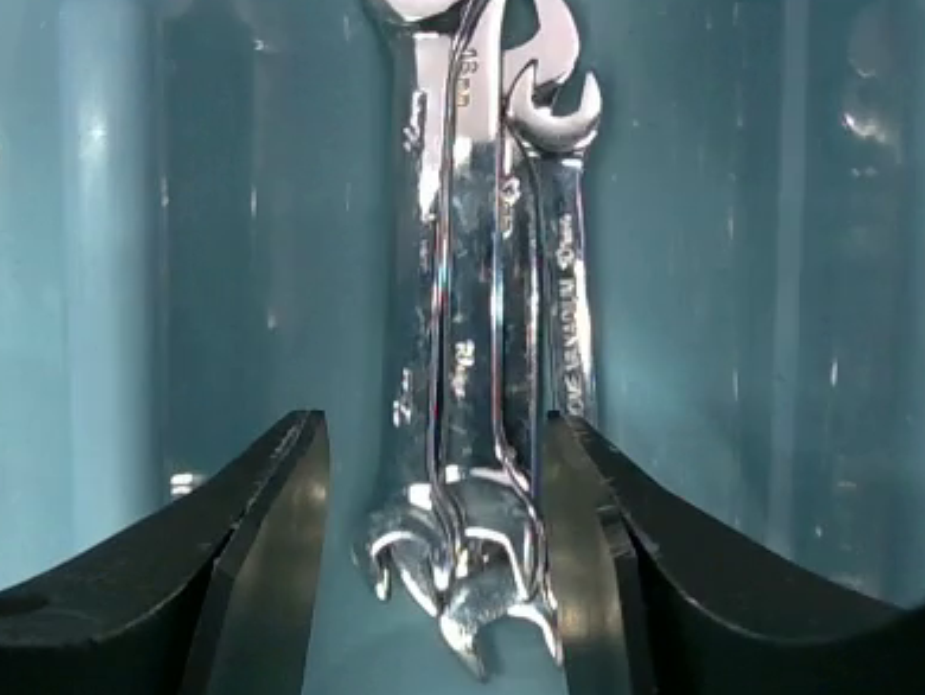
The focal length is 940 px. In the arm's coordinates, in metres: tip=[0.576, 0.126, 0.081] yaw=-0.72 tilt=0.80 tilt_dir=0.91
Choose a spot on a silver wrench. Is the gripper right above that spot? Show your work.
Silver wrench: at (425, 8)
Going straight down, the gripper lands at: (451, 384)
Gap right in the picture ≈ -0.005 m
Gap up in the picture ≈ 0.081 m
Picture right, in the arm's axes = (cos(yaw), sin(yaw)) = (cos(-0.72), sin(-0.72)) = (0.752, -0.659)
Picture up, in the arm's axes = (-sin(yaw), cos(yaw)) = (0.659, 0.752)
Move = gap right * picture right + gap up * picture up = -0.005 * (0.752, -0.659) + 0.081 * (0.659, 0.752) = (0.050, 0.064) m
New position = tip + move = (0.576, 0.126) + (0.050, 0.064) = (0.626, 0.190) m
Length of the move = sqrt(0.050^2 + 0.064^2) = 0.081 m
Lined up (within 0.02 m)? 0.081 >= 0.02, so no
